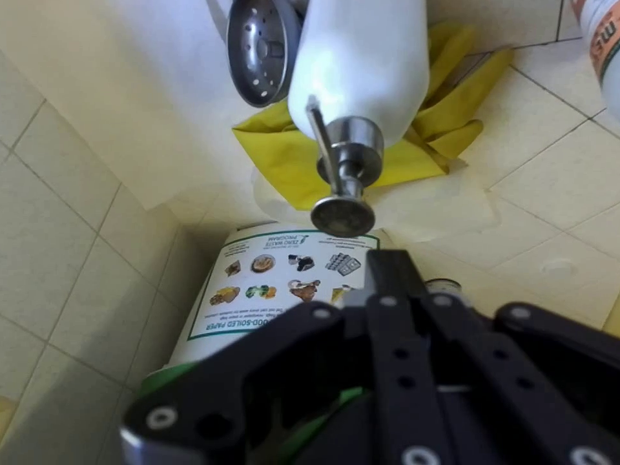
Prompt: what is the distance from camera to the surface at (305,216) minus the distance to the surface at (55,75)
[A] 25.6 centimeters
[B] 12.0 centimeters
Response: [B]

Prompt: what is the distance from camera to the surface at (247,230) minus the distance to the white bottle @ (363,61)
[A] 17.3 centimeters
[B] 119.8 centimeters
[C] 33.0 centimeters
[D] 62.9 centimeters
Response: [C]

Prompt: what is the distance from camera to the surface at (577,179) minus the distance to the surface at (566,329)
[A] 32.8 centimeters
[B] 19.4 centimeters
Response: [A]

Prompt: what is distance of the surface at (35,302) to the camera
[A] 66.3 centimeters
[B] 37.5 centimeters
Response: [B]

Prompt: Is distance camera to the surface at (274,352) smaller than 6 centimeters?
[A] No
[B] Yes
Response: [A]

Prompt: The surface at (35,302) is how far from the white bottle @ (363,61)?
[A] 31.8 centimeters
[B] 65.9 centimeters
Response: [A]

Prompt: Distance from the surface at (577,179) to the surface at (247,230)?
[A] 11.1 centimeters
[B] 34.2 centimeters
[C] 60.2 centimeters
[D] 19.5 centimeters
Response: [B]

